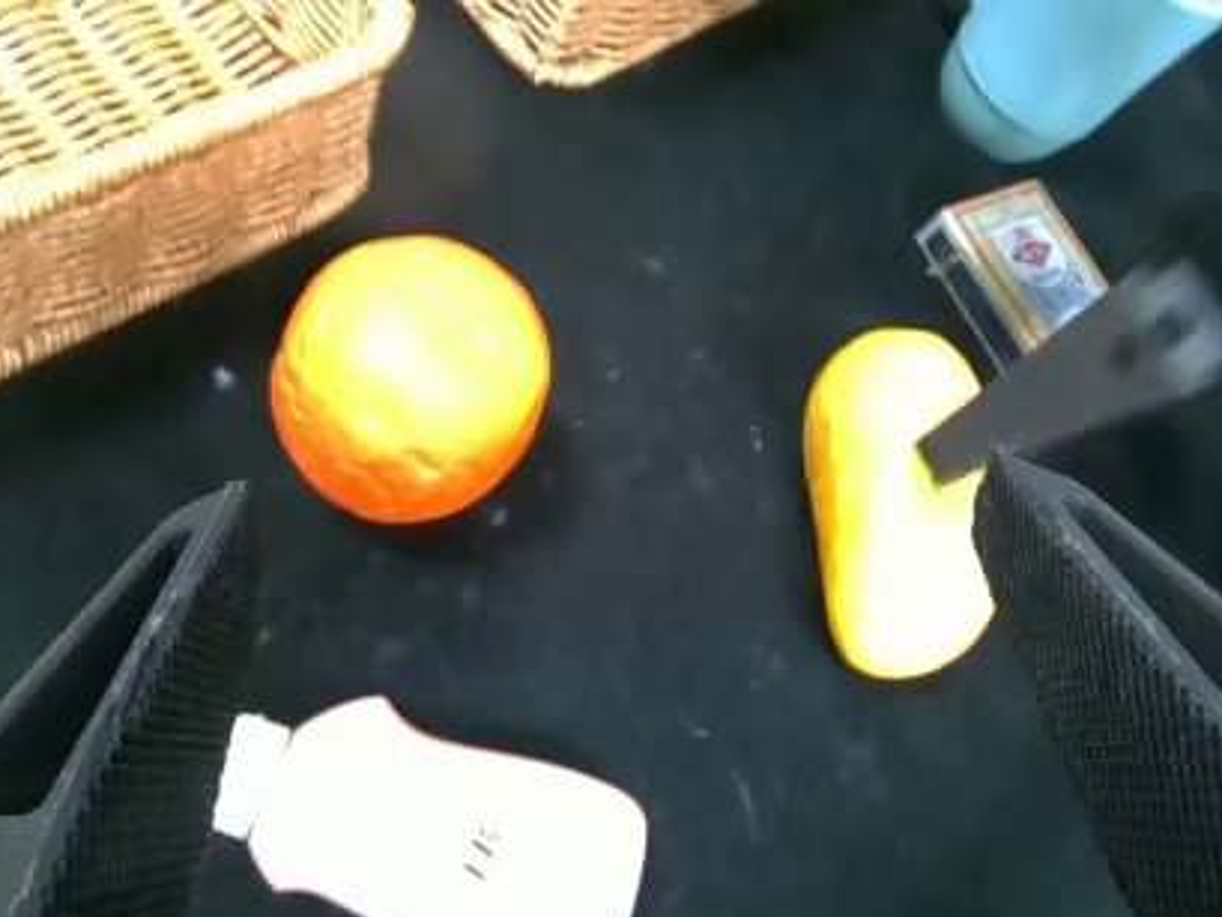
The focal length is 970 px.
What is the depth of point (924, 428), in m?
0.305
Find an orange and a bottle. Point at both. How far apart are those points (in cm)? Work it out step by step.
Orange: at (416, 353), depth ≈ 23.1 cm
Bottle: at (461, 840), depth ≈ 23.3 cm
Gap across the image ≈ 11.7 cm
Depth gap = 23.3 - 23.1 = 0.2 cm
Distance = √(gap across the image² + depth gap²) = √(11.7² + 0.2²) = 11.7 cm
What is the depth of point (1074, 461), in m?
0.386
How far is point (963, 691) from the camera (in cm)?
33.0
